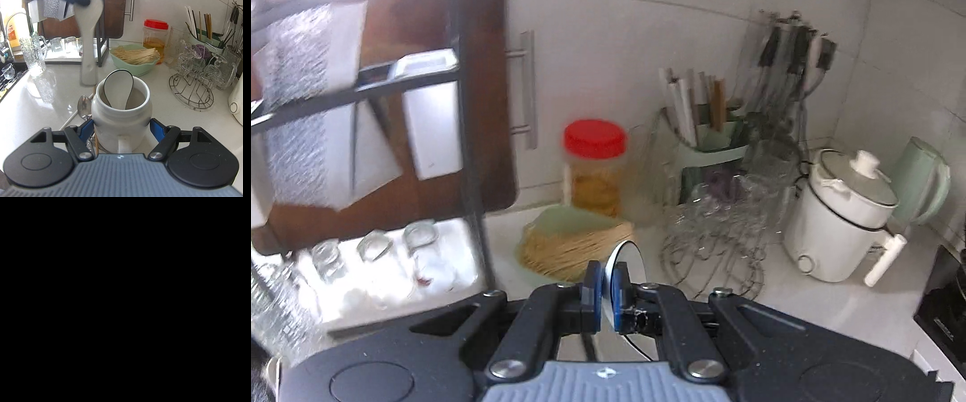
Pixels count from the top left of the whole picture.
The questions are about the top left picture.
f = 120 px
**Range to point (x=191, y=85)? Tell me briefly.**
The camera is separated from point (x=191, y=85) by 35.6 cm.

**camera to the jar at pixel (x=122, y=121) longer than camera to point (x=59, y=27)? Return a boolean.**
false

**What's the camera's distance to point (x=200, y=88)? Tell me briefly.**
Point (x=200, y=88) is at a depth of 34.7 cm.

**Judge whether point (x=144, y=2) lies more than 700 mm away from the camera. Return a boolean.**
false

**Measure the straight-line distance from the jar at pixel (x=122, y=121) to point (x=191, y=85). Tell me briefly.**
The 3D distance between the jar at pixel (x=122, y=121) and point (x=191, y=85) comes to 34.1 cm.

